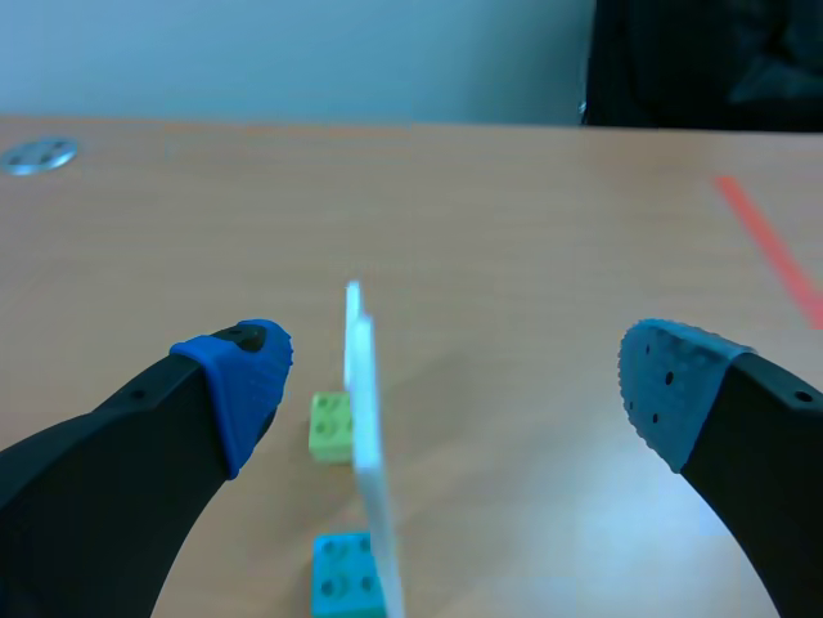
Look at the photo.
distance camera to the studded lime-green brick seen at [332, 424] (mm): 275
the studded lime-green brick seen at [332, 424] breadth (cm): 2.2
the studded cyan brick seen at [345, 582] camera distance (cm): 21.6
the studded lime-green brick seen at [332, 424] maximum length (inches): 1.5
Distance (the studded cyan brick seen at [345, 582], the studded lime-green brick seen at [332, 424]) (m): 0.083
